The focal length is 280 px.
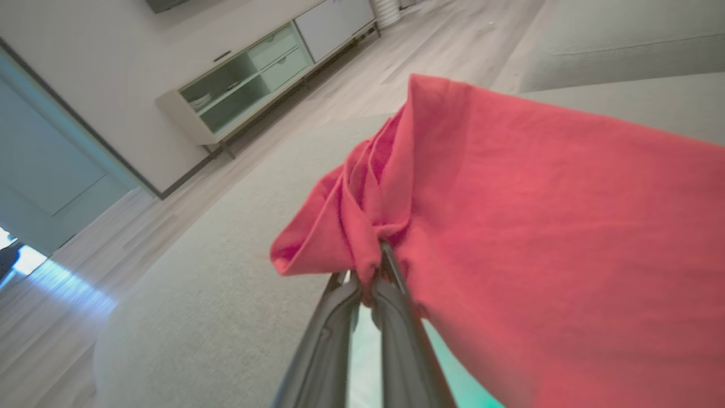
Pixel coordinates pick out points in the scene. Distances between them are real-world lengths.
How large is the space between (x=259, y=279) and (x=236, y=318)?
0.036 meters

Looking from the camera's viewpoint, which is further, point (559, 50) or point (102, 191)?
point (102, 191)

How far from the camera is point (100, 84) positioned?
157.3cm

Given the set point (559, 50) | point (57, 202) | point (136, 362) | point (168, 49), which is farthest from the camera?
point (57, 202)

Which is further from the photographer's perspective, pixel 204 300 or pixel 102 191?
pixel 102 191

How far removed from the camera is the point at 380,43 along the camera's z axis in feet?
8.164

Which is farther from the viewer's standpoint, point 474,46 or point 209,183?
point 209,183

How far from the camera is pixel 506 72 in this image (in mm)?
1139

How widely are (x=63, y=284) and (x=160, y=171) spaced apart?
930 millimetres

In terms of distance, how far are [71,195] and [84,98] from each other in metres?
0.934

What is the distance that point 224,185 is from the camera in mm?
1616

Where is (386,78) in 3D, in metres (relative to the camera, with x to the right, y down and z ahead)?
(0.142, -0.925, 1.736)

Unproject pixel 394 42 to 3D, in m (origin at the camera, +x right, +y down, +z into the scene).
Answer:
(0.262, -1.548, 2.320)

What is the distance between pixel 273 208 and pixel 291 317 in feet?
0.522

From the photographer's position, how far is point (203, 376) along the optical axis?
0.650 ft

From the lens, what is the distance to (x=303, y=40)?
205.9 centimetres

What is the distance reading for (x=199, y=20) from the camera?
1832 millimetres

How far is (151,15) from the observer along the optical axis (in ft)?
5.426

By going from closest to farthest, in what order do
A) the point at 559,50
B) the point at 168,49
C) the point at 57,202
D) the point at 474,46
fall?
the point at 559,50
the point at 474,46
the point at 168,49
the point at 57,202

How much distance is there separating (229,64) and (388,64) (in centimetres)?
108.7

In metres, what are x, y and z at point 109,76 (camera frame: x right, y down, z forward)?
(-1.512, -0.897, 1.590)

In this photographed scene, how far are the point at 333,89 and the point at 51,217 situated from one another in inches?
91.51

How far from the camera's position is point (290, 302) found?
0.203m
